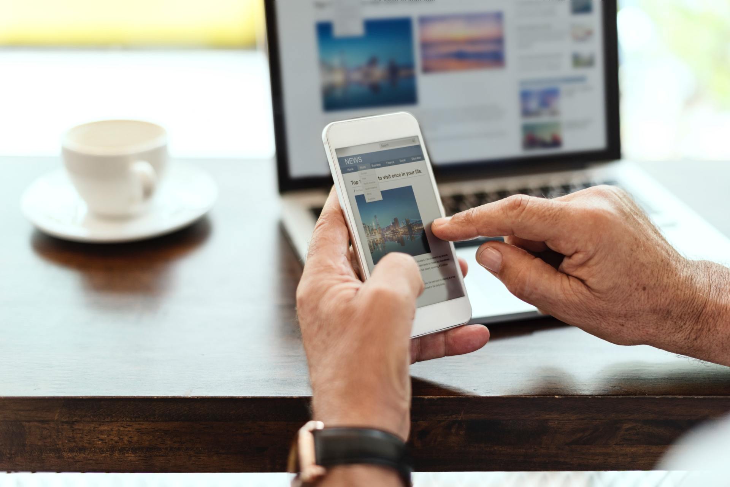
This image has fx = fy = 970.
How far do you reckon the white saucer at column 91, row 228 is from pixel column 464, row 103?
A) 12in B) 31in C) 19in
A) 12in
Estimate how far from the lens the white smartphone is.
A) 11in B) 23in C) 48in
B) 23in
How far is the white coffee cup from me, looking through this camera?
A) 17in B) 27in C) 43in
B) 27in
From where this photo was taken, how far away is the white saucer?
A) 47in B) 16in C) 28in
C) 28in
